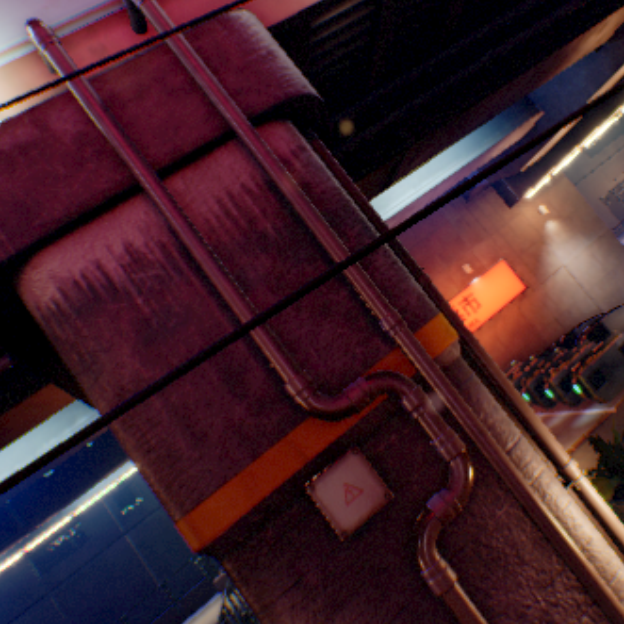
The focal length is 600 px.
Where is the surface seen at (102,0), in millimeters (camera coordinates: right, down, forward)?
(-2565, -3886, 7455)

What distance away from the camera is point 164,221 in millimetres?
6249

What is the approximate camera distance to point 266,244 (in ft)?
20.6

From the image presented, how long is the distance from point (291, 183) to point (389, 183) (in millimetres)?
7135

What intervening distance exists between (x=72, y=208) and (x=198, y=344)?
1.81 m

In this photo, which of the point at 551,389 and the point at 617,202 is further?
the point at 617,202

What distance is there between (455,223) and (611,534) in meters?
19.7

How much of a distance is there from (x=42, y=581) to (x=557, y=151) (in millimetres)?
42351

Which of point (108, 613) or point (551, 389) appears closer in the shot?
point (551, 389)

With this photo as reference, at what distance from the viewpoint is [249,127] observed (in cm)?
622

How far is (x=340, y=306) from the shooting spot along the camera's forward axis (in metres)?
6.22

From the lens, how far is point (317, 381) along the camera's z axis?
606 centimetres

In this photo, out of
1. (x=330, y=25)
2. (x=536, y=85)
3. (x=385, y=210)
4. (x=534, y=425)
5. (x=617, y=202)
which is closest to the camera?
(x=534, y=425)

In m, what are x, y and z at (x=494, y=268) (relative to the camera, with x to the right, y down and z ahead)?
(7.73, -1.88, 24.52)

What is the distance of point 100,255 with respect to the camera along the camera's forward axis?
6144mm

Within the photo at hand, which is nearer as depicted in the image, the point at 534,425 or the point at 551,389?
the point at 534,425

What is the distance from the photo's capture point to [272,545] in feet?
19.1

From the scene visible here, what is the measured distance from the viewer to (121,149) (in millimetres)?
6085

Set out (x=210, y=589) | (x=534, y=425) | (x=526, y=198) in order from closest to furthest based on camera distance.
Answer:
(x=534, y=425), (x=526, y=198), (x=210, y=589)

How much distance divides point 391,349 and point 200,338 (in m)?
1.88

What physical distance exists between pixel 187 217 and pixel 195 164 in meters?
0.72

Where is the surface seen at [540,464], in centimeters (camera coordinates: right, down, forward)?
(238, 155, 621)

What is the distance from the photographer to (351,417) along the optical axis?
602 centimetres
